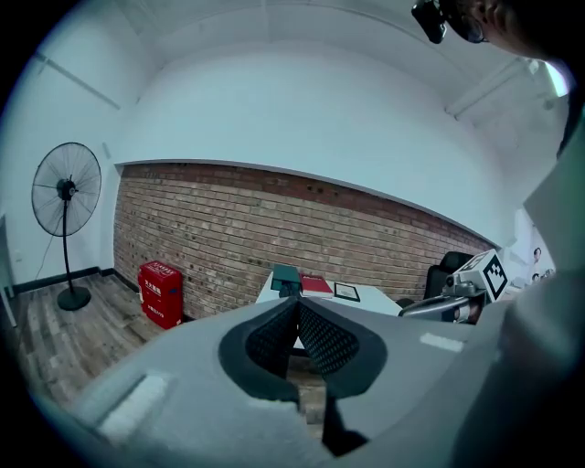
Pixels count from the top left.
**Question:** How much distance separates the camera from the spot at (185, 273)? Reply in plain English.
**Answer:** Approximately 972 millimeters.

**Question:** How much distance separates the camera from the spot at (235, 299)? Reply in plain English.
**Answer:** Approximately 974 millimeters.

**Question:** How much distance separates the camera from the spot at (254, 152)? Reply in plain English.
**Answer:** Approximately 796 millimeters.

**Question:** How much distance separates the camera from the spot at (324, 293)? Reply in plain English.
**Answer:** Approximately 687 millimeters.

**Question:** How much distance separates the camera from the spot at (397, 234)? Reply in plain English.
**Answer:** Approximately 945 millimeters.

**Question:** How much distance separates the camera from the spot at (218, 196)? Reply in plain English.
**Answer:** Approximately 950 millimeters.

